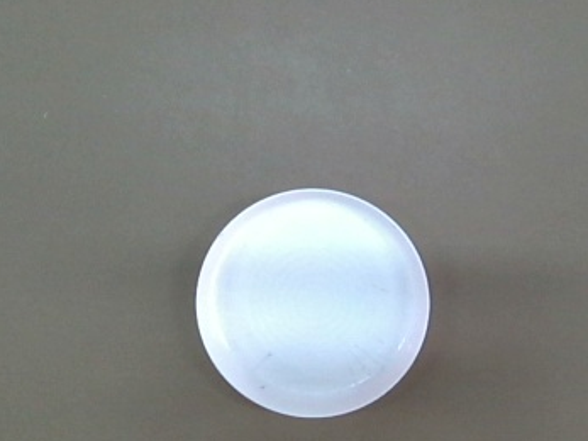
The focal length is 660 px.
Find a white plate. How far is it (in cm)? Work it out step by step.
Location: (314, 285)
Endpoints: (197, 302), (427, 302)
Size in the image = 427 - 197 = 230 px
Actual size ~ 18.4 cm
Distance from the camera = focal length * actual size / size in the image = 660 * 18.4 / 230 = 52.8 cm
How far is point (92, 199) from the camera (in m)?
0.52
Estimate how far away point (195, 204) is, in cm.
52.7
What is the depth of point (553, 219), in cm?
53.4
